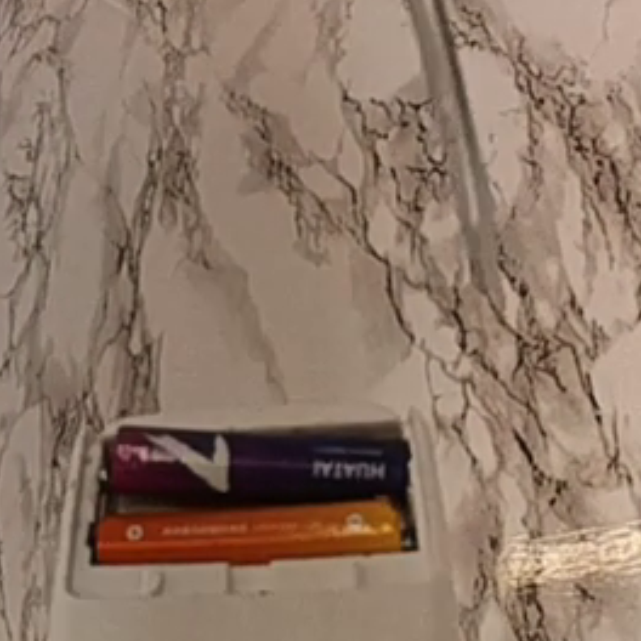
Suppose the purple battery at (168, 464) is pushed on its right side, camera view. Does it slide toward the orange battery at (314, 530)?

no

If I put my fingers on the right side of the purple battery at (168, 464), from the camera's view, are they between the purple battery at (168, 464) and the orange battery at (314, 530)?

yes

